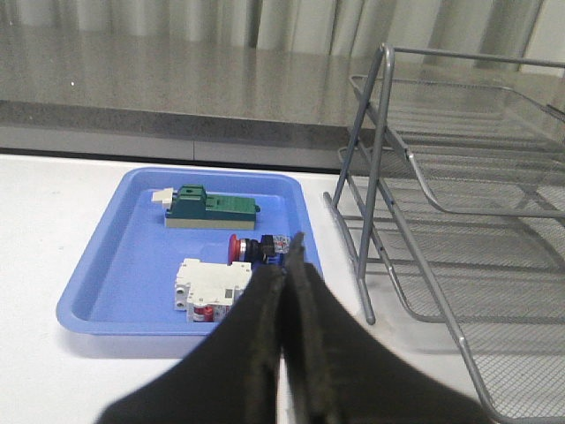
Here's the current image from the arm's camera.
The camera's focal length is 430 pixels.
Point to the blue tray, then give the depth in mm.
column 107, row 266, 471 millimetres
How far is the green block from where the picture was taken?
553 millimetres
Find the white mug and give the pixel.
Not in this picture
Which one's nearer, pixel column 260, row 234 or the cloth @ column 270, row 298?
Cloth not visible
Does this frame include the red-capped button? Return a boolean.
True
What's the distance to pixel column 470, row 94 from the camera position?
640 millimetres
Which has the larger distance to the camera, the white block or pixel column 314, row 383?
The white block
